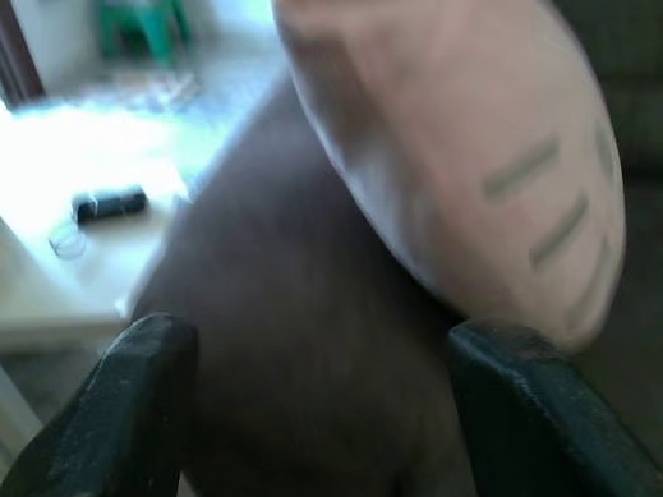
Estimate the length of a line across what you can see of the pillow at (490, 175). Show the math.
True size ≈ 22.0 cm
Opposite edges: (339, 175), (621, 175)
Apparent size = 621 - 339 = 282 px
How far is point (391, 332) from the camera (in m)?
0.373
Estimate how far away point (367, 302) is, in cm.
37.8
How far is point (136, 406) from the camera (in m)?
0.065
